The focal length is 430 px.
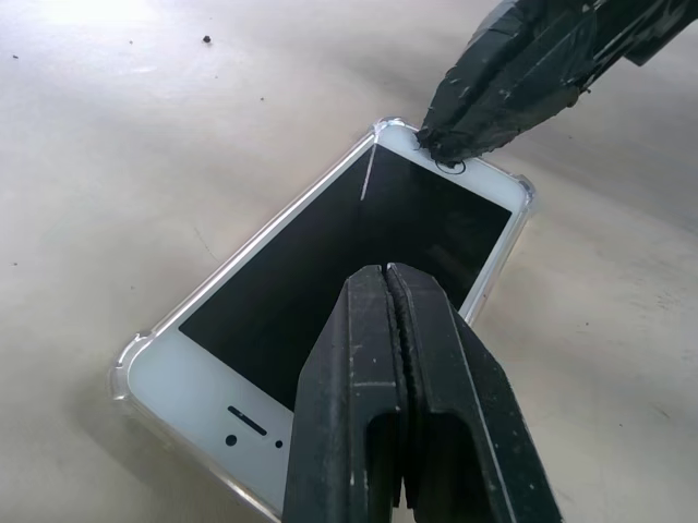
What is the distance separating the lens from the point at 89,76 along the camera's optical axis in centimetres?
15.8

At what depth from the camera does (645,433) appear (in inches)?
4.10

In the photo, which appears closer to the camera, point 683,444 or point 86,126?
point 683,444

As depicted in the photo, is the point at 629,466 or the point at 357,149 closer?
the point at 629,466

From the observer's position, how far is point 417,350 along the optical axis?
0.063 meters

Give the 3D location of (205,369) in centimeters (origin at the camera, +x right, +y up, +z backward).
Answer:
(-3.3, -2.5, -9.9)

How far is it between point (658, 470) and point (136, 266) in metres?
0.138

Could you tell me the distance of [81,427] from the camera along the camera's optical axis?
0.291 feet

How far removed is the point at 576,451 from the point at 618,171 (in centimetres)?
11.4

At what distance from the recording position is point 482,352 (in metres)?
0.066

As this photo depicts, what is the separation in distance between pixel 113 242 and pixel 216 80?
83mm

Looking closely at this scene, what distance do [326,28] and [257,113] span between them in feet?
0.241

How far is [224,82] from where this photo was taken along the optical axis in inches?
6.52

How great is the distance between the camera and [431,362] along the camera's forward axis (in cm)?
6.1

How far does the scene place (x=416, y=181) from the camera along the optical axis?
14.0 centimetres

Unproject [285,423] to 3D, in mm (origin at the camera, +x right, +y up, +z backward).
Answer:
(-14, -35, -93)

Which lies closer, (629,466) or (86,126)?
(629,466)

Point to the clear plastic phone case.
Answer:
(129, 365)
